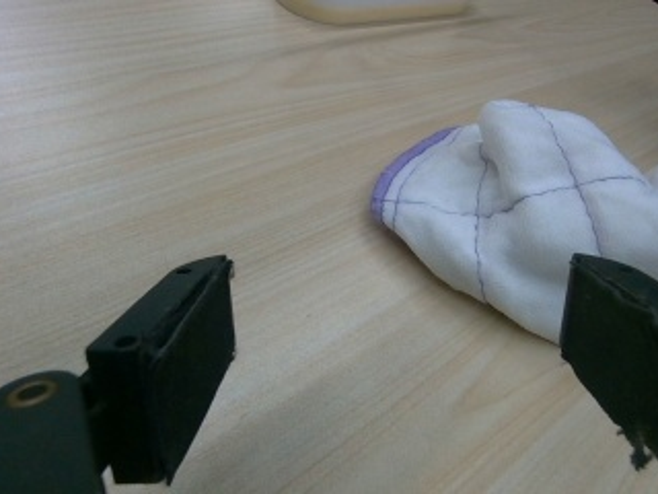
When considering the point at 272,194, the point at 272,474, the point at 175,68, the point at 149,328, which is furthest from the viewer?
the point at 175,68

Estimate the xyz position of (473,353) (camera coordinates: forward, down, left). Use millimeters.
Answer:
(160, 39, -53)

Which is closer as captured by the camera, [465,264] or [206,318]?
[206,318]

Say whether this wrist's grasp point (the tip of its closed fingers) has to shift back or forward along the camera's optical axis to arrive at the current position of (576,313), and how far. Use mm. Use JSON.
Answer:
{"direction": "back", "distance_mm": 27}

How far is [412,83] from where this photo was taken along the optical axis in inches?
10.52

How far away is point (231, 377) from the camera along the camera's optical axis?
0.455 ft

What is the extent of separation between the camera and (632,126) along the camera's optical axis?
0.295 m

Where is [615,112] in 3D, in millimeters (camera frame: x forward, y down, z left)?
(303, -97, -206)

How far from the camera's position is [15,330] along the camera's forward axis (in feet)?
0.445

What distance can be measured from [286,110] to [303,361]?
5.20 inches

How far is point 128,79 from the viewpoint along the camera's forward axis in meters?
0.215

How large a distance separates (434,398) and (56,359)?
115 mm

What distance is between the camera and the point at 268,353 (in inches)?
5.74

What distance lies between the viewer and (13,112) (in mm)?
188

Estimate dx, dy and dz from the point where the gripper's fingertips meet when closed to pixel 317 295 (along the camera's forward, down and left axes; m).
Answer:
(0.050, 0.010, 0.022)

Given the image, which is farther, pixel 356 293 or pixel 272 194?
pixel 272 194

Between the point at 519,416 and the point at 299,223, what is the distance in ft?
0.355

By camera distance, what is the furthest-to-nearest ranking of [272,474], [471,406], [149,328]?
1. [471,406]
2. [272,474]
3. [149,328]

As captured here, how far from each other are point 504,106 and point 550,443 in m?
0.128

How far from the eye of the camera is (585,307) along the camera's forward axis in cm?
8.3

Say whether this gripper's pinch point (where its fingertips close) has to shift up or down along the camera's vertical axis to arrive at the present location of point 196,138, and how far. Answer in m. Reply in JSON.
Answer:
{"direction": "up", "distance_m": 0.055}

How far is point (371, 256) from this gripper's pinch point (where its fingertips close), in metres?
0.067

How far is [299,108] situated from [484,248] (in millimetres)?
121

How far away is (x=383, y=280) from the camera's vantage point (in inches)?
6.79

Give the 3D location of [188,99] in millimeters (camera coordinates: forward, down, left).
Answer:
(214, -69, 66)

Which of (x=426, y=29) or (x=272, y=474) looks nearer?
(x=272, y=474)
